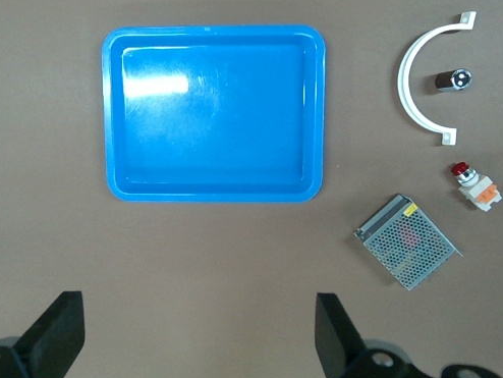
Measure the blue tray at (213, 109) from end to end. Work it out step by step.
Actual span ≈ 33.0 cm
Edge pixels: (104, 113), (323, 113)
Span in the image = 323 - 104 = 219 px
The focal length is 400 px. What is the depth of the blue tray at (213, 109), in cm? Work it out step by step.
Depth = focal length · actual span / span in the image = 400 · 33.0 / 219 = 60.3 cm
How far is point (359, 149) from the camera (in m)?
0.624
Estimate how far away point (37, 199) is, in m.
0.648
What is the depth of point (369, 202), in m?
0.634
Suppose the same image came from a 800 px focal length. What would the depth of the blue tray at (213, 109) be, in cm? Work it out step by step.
Depth = focal length · actual span / span in the image = 800 · 33.0 / 219 = 120.5 cm
